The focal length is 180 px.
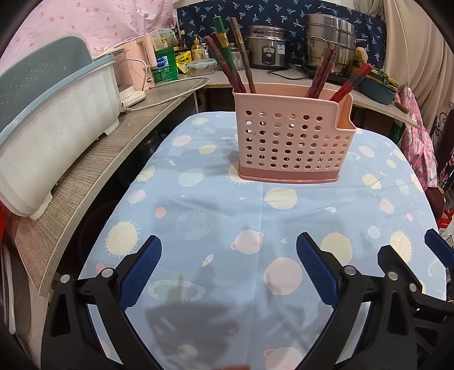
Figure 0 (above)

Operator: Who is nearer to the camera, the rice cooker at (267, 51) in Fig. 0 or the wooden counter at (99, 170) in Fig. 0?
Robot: That would be the wooden counter.
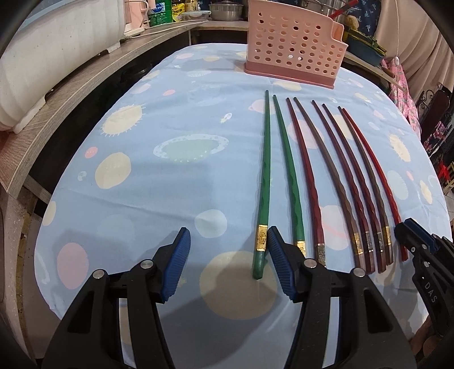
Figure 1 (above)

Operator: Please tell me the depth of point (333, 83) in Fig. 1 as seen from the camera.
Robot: Close to 26.2 cm.
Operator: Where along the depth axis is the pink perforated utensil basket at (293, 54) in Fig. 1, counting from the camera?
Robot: Approximately 22.2 cm.
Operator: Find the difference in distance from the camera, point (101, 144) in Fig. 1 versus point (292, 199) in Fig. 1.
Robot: About 3.5 cm.
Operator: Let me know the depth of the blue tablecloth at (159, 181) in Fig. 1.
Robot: Roughly 14.9 cm.
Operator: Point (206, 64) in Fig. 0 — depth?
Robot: It's roughly 69.6 cm from the lens.
